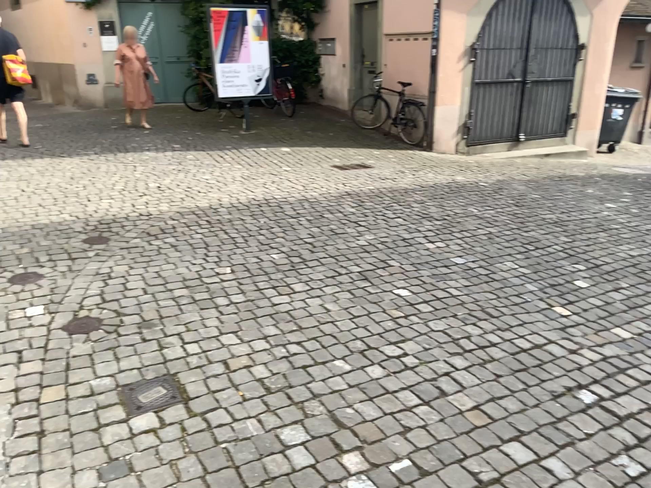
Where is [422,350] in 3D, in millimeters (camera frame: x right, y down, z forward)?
(510, 532, 2699)

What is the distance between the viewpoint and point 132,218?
4.58m

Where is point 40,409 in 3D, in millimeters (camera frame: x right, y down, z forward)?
(-1111, 657, 2150)

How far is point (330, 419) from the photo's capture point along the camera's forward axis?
2.15 m

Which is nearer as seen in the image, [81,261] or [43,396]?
[43,396]

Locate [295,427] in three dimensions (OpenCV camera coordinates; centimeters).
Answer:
(-10, 71, 209)

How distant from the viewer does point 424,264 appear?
3.88 meters

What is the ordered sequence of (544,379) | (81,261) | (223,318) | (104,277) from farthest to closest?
(81,261)
(104,277)
(223,318)
(544,379)

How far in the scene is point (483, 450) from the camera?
2031 millimetres

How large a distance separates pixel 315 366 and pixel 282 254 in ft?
5.02

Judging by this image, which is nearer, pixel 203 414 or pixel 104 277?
pixel 203 414

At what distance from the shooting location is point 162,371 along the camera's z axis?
244 centimetres

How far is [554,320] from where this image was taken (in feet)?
10.3

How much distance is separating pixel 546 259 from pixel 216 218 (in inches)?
106

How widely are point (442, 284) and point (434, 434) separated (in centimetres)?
155

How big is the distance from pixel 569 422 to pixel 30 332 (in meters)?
2.56

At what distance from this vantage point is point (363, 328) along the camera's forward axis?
9.54ft

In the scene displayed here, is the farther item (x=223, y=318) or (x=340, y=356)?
(x=223, y=318)

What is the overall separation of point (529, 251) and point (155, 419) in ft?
10.5

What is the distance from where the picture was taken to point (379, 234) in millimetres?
4508

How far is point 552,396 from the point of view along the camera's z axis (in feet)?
7.82

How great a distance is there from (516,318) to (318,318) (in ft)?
3.79

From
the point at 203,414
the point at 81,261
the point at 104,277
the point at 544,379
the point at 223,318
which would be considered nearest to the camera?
the point at 203,414
